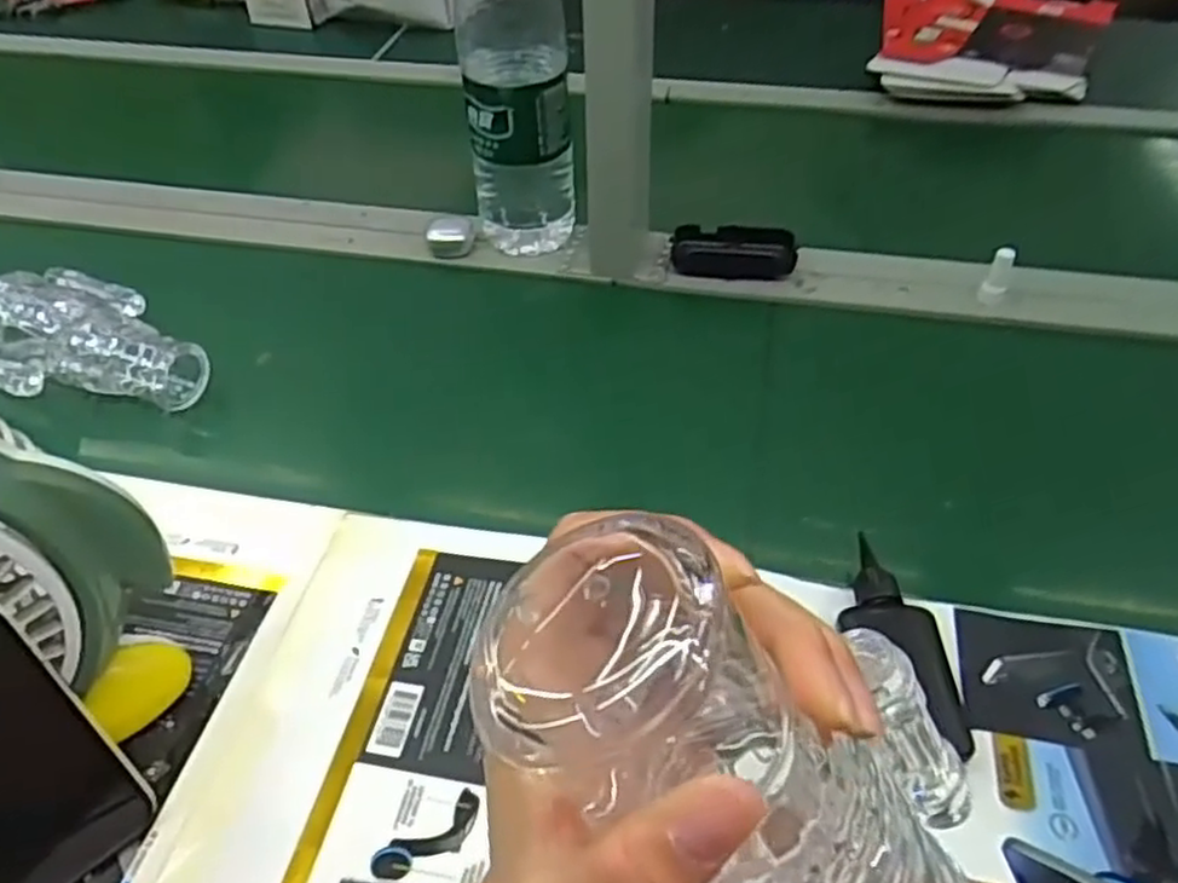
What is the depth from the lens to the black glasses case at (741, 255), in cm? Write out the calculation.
Edges: (670, 250), (797, 254)
Physical size across the view ≈ 11.6 cm
Size in pixels = √((797 - 670)² + (254 - 250)²) = 127 px
Focal length ≈ 860 px
Depth = focal length × physical size / size in pixels = 860 × 11.6 / 127 = 78.6 cm
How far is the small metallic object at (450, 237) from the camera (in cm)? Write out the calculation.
Edges: (425, 236), (476, 236)
Physical size across the view ≈ 4.8 cm
Size in pixels = 476 - 425 = 51 px
Depth = focal length × physical size / size in pixels = 860 × 4.8 / 51 = 80.9 cm
